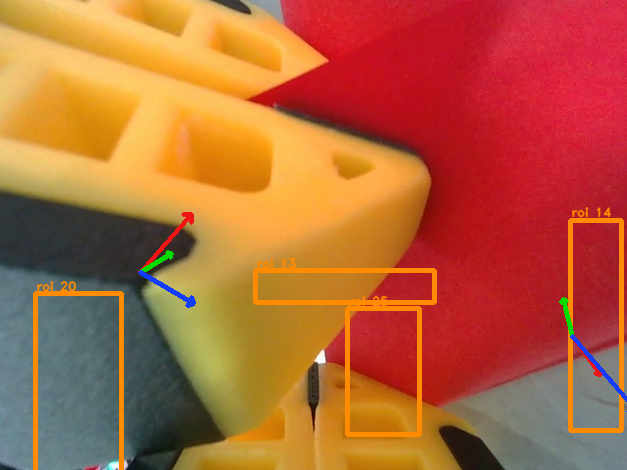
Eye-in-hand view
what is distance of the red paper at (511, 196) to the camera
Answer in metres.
0.048 m.
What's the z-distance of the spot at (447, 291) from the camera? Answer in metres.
0.059 m.
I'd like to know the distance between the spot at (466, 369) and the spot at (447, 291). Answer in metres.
0.014 m.
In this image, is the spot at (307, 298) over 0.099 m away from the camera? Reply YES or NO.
NO.
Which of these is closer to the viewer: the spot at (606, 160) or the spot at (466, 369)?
The spot at (606, 160).
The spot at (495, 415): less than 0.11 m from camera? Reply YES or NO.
YES.
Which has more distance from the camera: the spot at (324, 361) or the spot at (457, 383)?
The spot at (324, 361).
